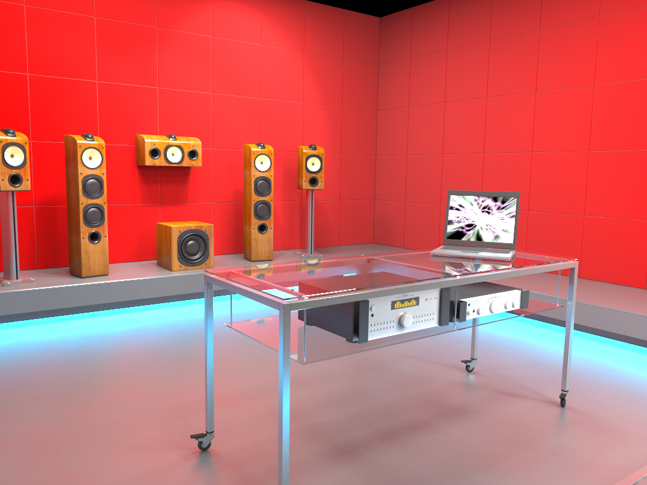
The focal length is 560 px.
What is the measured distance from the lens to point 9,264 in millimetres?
3871

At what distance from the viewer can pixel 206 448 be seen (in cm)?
211

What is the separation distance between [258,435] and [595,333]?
8.47 feet

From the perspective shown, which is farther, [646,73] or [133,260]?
[133,260]

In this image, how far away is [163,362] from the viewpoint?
3.07 meters

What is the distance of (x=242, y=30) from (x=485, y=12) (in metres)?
2.22

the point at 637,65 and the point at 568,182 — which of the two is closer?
the point at 637,65

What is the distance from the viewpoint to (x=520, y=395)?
271cm

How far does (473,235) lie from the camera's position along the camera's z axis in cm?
267

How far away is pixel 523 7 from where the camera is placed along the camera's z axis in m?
4.72

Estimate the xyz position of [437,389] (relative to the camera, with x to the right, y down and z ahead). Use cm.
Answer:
(56, 72, 275)

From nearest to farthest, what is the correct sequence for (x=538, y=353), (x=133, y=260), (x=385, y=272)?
1. (x=385, y=272)
2. (x=538, y=353)
3. (x=133, y=260)

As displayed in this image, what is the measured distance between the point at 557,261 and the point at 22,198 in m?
3.85

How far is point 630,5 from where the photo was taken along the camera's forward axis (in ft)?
13.2

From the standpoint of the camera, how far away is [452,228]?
2.72 meters

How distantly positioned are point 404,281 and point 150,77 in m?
3.70

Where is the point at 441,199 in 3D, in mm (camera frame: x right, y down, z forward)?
(1175, -425, 5589)

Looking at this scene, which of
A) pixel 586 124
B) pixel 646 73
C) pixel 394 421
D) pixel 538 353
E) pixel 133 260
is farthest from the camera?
pixel 133 260

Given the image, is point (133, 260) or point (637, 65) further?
point (133, 260)

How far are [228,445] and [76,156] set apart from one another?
2.70 metres

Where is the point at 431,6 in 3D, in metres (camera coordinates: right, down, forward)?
(1.07, -2.33, 5.54)

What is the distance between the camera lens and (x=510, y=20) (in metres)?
4.83

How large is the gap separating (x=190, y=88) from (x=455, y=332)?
3.11 m
